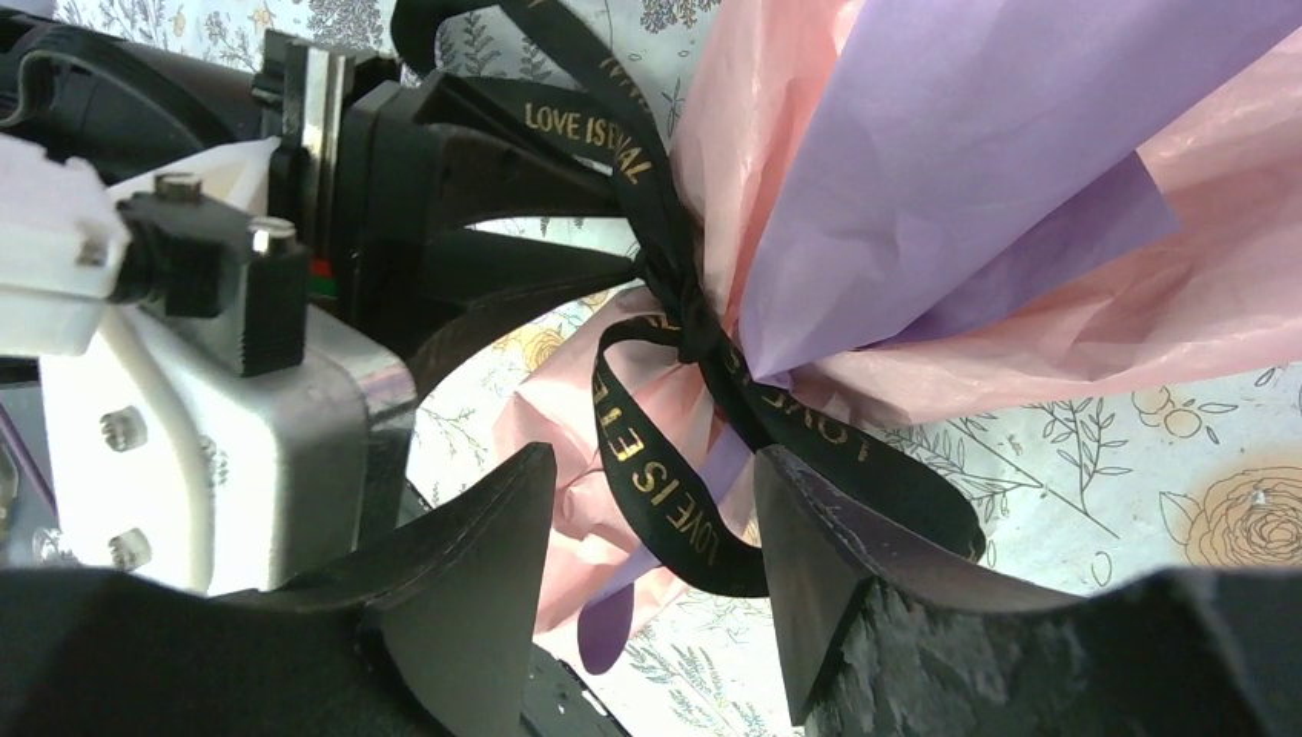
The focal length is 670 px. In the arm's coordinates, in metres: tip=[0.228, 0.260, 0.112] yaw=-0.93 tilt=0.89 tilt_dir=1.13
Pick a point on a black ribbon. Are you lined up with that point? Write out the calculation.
Black ribbon: pixel (599, 123)
Going straight down, the gripper lands at: (745, 419)
Error right in the image ≈ -0.058 m
Error up in the image ≈ 0.093 m
Image right, in the arm's axes = (cos(yaw), sin(yaw)) = (cos(-0.93), sin(-0.93)) = (0.598, -0.802)
Image up, in the arm's axes = (-sin(yaw), cos(yaw)) = (0.802, 0.598)
Move = error right · image right + error up · image up = -0.058 · (0.598, -0.802) + 0.093 · (0.802, 0.598) = (0.040, 0.102) m
Target = tip + move = (0.228, 0.260) + (0.040, 0.102) = (0.268, 0.362) m
Distance to move = √(0.040² + 0.102²) = 0.110 m
Lined up (within 0.02 m)? 0.110 ≥ 0.02, so no
